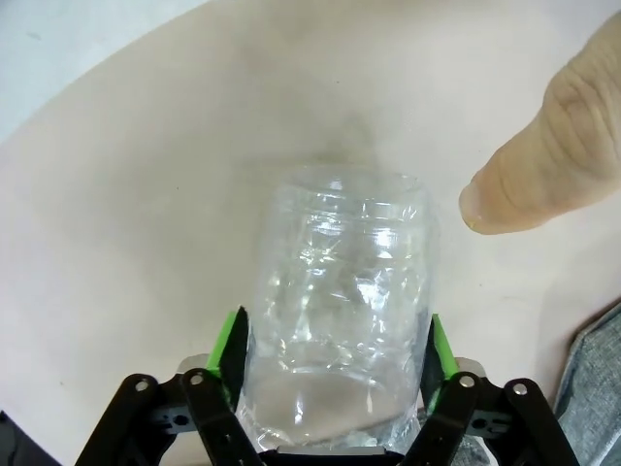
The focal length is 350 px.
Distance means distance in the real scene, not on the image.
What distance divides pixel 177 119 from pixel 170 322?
0.102 meters

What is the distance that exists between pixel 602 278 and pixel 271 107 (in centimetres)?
23.2

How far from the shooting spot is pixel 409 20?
0.119 meters

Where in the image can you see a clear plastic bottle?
(341, 290)

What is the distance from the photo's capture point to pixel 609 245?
0.171 metres

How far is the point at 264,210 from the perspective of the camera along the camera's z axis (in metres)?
0.148

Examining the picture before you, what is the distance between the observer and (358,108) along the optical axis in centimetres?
13.3

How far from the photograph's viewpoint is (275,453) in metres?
0.075

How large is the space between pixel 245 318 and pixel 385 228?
68mm

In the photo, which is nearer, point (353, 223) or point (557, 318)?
point (353, 223)

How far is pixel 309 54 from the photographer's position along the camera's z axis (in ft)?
0.405

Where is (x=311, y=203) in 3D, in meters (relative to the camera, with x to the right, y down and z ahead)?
(-0.001, -0.014, 0.145)

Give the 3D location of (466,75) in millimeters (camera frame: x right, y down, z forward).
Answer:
(64, -68, 129)

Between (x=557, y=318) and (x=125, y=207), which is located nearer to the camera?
(x=125, y=207)

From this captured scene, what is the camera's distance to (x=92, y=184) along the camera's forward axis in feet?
0.450

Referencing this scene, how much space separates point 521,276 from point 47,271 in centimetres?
26.2

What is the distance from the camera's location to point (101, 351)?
6.95 inches

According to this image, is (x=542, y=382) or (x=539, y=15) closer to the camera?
(x=539, y=15)
